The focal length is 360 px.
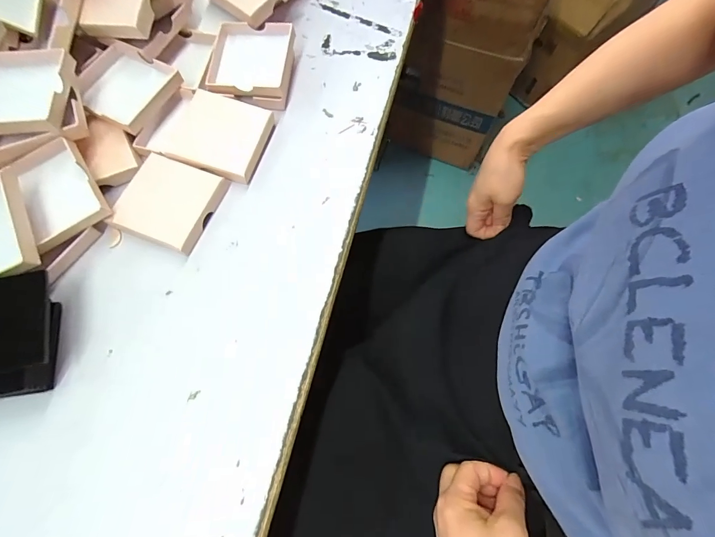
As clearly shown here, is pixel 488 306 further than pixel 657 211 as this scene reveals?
Yes

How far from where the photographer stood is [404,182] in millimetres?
1216

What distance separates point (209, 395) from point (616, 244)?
0.314 m

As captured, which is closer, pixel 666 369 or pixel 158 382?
pixel 666 369

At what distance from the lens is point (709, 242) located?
0.149 meters

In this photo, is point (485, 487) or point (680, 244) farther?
point (485, 487)

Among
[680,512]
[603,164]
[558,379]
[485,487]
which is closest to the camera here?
[680,512]

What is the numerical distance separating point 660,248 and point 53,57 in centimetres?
47.2

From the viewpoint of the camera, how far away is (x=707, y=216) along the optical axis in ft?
0.499

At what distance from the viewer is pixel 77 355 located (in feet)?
0.958

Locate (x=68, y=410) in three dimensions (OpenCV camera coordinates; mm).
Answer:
(-230, 113, 285)

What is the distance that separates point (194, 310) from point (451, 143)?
3.635 feet

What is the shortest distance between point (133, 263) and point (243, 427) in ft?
0.572

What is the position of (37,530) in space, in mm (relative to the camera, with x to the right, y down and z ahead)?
(-230, 188, 258)

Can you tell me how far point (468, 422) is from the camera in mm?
312

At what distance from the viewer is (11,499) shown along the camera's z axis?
26.4cm

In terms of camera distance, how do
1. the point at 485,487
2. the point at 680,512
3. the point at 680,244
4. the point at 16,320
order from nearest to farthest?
the point at 680,512 < the point at 680,244 < the point at 16,320 < the point at 485,487

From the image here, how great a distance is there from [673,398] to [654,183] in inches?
4.00

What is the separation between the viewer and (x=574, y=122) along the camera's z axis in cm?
36.2

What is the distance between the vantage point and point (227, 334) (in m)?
0.333

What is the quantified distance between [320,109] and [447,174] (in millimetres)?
949

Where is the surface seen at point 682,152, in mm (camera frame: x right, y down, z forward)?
(153, -55, 169)

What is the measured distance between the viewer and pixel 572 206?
1298 millimetres
